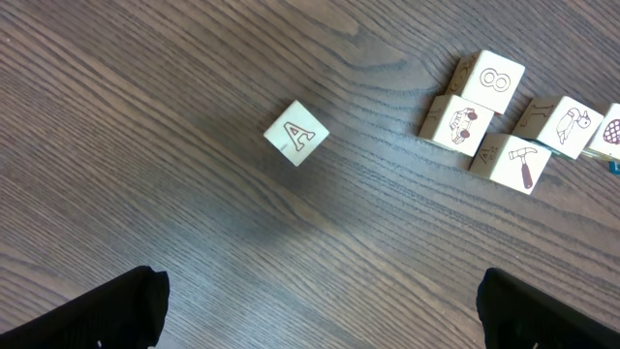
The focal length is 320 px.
Tap the cream cube at (x=558, y=122) on its side nearest the X-marked cube at (x=295, y=134). Does it scoot right or left as the camera sees it? right
Which way could the lettered cube at (x=604, y=145) slide in the image and risk hitting the X-marked cube at (x=295, y=134), right or left? left
To slide the cream cube at (x=558, y=122) away from the centre of the photo, which side of it should you push on, left or right? left
